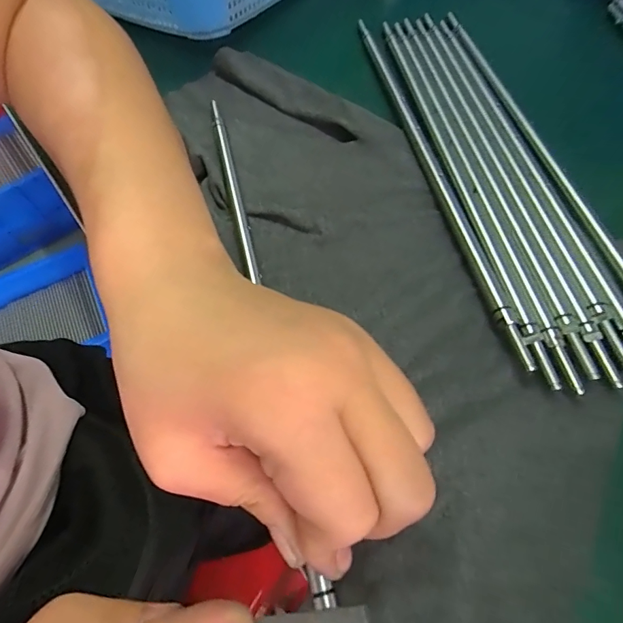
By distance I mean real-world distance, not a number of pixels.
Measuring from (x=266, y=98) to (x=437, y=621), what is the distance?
27.3 cm

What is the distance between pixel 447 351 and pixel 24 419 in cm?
26.7

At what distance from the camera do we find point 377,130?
22.7 cm

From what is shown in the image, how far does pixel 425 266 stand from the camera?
0.604ft

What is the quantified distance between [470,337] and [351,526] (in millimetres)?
97

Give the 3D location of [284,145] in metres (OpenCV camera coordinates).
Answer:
(-0.016, -0.097, 0.236)

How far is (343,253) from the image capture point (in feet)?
0.637

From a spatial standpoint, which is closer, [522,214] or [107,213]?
[107,213]

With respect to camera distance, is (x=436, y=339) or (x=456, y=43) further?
(x=456, y=43)

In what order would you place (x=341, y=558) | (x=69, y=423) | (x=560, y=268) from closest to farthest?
(x=341, y=558) → (x=560, y=268) → (x=69, y=423)

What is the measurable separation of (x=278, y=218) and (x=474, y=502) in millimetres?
150

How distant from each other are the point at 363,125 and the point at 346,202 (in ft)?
0.170

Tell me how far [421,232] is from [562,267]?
0.063 metres

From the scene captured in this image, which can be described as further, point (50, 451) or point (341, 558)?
point (50, 451)

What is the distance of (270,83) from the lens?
25.8 cm

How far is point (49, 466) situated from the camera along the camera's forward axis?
0.259 meters

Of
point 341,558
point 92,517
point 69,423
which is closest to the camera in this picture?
point 341,558

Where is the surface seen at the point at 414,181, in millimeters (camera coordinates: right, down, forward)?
(54, -68, 213)

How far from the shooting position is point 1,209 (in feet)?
3.335

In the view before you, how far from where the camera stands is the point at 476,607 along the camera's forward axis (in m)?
0.123

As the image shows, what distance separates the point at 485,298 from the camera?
172mm

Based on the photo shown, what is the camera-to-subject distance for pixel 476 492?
0.140 metres

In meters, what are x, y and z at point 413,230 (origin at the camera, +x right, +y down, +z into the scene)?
(0.050, -0.039, 0.198)
